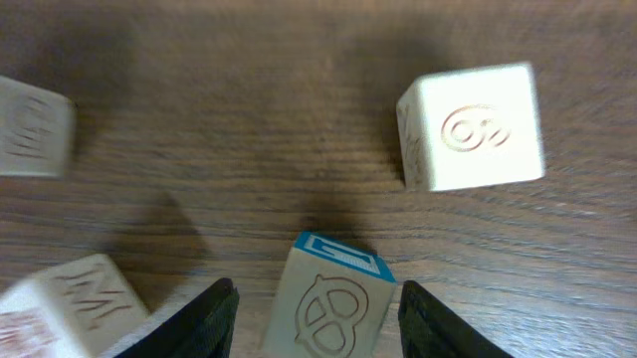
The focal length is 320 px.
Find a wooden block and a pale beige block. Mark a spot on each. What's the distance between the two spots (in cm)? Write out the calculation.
Wooden block: pixel (336, 284), depth: about 8.8 cm
Pale beige block: pixel (36, 110), depth: about 11.3 cm
Difference across the image: about 11.7 cm
Depth difference = 11.3 - 8.8 = 2.5 cm
Straight-line distance = sqrt(difference across the image^2 + depth difference^2) = sqrt(11.7^2 + 2.5^2) = 12.0 cm
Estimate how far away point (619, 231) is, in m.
0.112
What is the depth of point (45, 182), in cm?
12.6
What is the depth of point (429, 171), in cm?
8.8
